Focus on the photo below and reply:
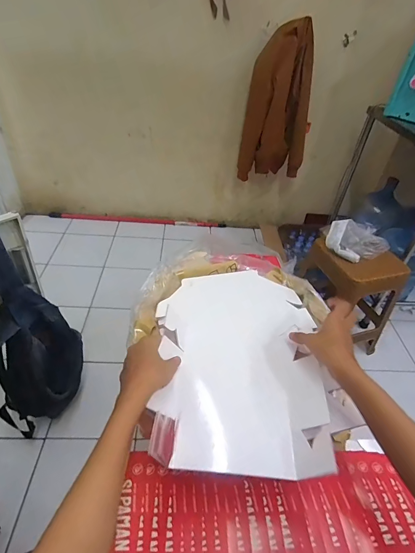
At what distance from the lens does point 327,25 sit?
1.421 metres

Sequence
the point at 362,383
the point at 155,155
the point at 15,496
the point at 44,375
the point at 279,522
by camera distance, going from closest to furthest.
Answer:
the point at 362,383 < the point at 279,522 < the point at 44,375 < the point at 15,496 < the point at 155,155

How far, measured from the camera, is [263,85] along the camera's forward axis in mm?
1377

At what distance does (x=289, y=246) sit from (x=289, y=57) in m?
0.882

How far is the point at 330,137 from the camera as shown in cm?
178.9

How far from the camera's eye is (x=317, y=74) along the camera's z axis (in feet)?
5.162

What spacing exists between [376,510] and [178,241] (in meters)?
1.516

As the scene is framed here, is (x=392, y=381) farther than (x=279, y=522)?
Yes

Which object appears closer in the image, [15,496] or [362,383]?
[362,383]

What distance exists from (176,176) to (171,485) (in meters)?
1.680

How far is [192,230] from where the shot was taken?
1930mm

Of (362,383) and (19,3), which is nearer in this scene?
(362,383)

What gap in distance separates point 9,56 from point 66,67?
9.33 inches

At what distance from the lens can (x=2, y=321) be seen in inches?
30.64

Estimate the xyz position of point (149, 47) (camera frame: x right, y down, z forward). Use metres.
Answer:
(-0.270, -1.070, 1.497)

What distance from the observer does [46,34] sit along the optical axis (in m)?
1.436

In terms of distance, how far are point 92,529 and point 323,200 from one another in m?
2.084

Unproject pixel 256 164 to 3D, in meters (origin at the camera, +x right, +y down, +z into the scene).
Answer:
(0.263, -0.606, 1.737)

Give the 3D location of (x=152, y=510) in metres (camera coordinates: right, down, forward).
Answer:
(-0.082, 0.348, 0.477)

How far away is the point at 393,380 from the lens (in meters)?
1.271

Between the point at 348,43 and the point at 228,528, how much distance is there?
1874 millimetres

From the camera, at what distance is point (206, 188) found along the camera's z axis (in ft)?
6.305

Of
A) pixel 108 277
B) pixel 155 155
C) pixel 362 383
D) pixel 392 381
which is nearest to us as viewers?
pixel 362 383
